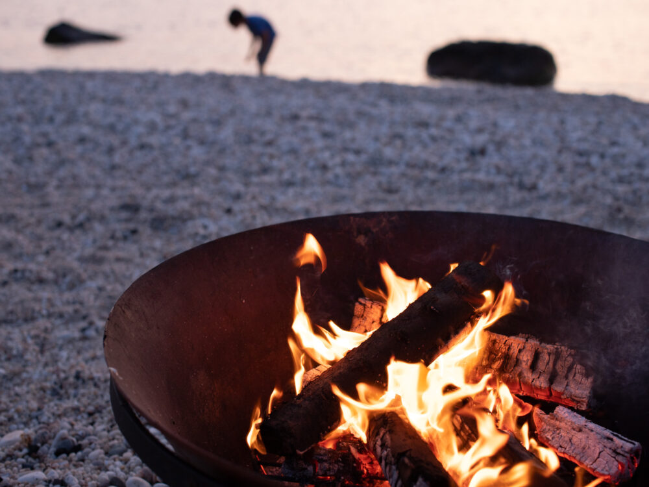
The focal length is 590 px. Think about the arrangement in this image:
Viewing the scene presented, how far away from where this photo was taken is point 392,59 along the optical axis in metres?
12.8

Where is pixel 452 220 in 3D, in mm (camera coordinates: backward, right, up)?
(-2160, 466, 84)

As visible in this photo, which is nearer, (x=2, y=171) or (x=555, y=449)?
(x=555, y=449)

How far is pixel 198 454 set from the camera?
1196 millimetres

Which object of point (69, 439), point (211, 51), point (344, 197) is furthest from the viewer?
point (211, 51)

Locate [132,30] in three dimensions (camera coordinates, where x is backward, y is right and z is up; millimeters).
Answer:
(-17984, -5860, 6473)

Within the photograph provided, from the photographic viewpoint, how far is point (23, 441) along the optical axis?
2582 millimetres

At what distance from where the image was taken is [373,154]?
585cm

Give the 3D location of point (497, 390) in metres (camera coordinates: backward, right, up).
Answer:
(-1.88, 0.55, -0.47)

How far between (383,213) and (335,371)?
740mm

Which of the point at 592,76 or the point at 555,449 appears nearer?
the point at 555,449

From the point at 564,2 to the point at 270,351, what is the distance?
81.7 feet

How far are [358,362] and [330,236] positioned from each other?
0.62 meters

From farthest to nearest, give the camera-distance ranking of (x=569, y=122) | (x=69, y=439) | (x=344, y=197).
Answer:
1. (x=569, y=122)
2. (x=344, y=197)
3. (x=69, y=439)

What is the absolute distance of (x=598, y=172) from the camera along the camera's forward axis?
5.43 m

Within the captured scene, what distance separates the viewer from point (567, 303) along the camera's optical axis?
2.07 m

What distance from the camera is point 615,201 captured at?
16.3 feet

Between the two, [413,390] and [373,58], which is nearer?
[413,390]

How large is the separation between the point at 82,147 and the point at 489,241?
202 inches

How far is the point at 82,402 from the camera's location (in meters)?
2.90

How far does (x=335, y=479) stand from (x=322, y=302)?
2.50 ft

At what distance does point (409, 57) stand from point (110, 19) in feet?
40.5

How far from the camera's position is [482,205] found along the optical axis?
5016 millimetres
